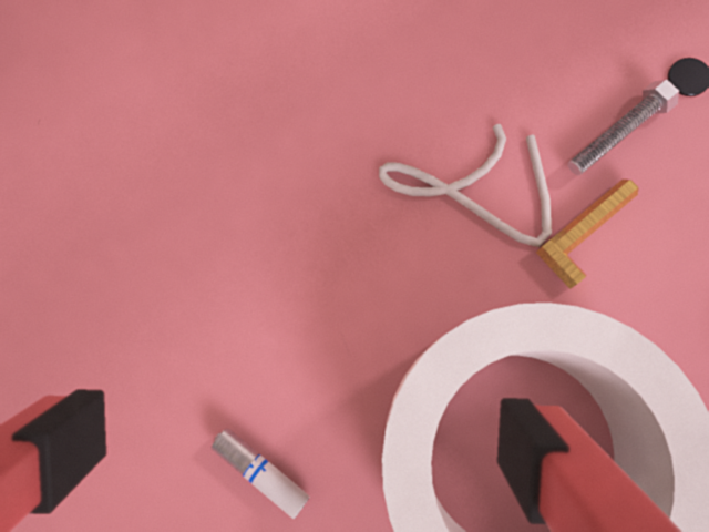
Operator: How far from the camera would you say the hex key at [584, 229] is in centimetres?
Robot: 22.9 cm
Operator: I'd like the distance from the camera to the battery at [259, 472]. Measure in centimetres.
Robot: 21.7 cm
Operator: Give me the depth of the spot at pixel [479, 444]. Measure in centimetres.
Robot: 22.3 cm
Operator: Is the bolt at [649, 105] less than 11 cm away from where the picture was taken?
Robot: No
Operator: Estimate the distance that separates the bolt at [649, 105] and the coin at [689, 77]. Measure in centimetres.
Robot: 2.9 cm
